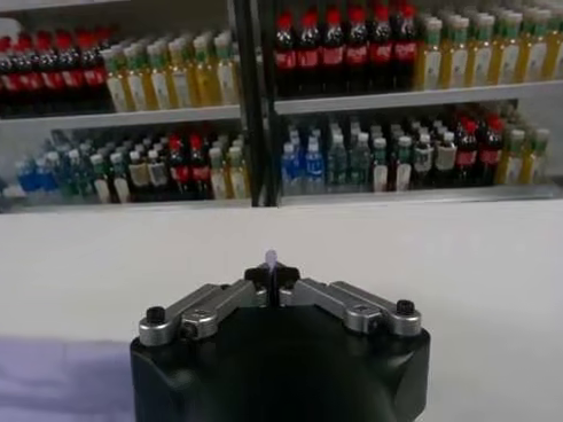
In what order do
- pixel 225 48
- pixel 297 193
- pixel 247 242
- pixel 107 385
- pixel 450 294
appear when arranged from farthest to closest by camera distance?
pixel 297 193 → pixel 225 48 → pixel 247 242 → pixel 450 294 → pixel 107 385

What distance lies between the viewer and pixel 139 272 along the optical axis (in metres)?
0.38

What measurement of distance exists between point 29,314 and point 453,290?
37.2cm

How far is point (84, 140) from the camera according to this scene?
4.830ft

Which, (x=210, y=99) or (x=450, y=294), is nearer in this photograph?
(x=450, y=294)

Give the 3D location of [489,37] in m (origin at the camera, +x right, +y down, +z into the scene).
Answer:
(0.597, -0.500, 1.090)

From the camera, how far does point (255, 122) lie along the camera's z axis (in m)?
1.16

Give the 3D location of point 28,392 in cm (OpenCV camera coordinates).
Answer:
(-18.0, 12.9, 26.5)

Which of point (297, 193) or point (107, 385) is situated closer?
point (107, 385)

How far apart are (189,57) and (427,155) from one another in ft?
2.69

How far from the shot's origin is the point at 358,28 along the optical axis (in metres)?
1.12

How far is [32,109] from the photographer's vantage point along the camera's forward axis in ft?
4.21

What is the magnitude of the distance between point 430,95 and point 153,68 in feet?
2.84

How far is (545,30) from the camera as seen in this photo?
3.508 feet

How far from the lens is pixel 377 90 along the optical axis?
1192 mm

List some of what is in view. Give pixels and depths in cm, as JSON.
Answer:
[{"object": "shirt", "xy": [2, 380], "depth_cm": 27.7}]

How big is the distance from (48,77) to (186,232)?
111.0 centimetres

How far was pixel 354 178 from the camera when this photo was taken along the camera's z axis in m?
1.30
